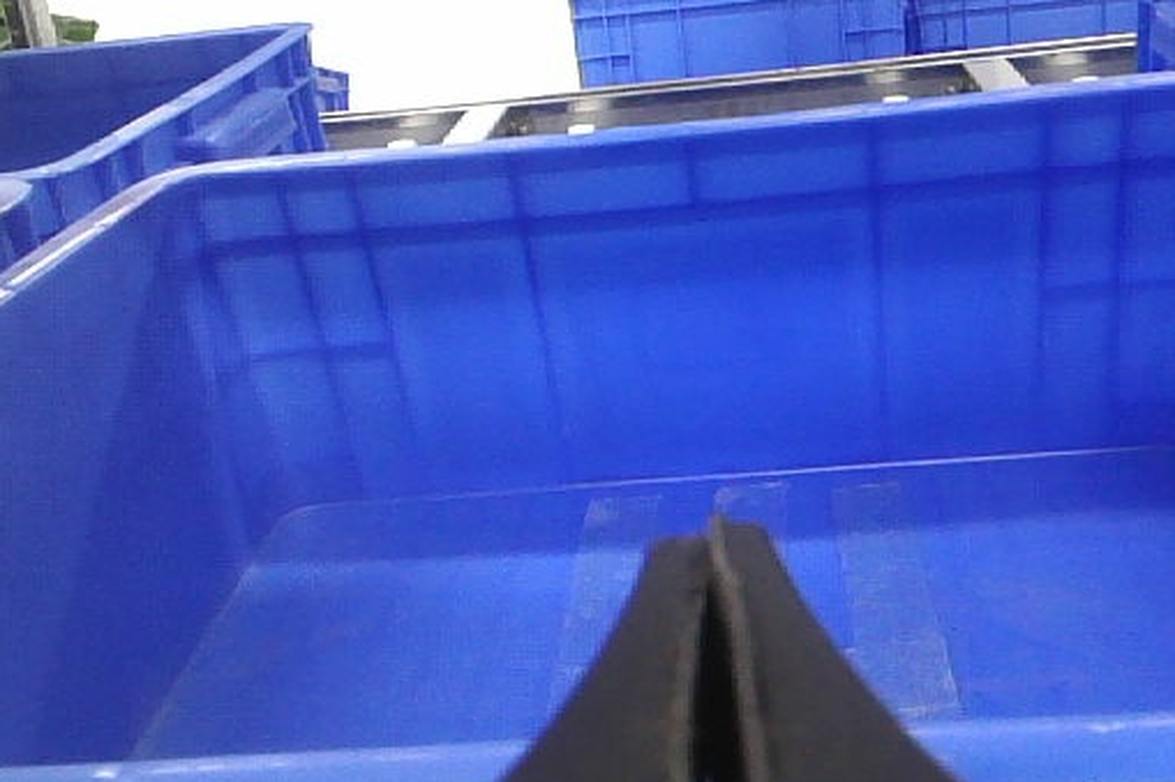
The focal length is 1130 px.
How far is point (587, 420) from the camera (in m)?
0.487
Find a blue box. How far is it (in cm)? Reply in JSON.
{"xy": [86, 118], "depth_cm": 79.2}
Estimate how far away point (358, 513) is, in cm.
50.2
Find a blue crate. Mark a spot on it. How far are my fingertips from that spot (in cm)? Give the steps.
Where the fingertips would meet: at (717, 617), depth: about 11.7 cm
Blue crate: at (836, 14), depth: about 147.6 cm
Ahead = object depth - fingertip depth = 147.6 - 11.7 = 135.9 cm
Right of the fingertips: about 19.0 cm
Down from the fingertips: about -40.9 cm
Straight-line distance = sqrt(ahead^2 + right^2 + down^2) = sqrt(135.9^2 + 19.0^2 + (-40.9)^2) = 143.2 cm
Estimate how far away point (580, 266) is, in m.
0.456
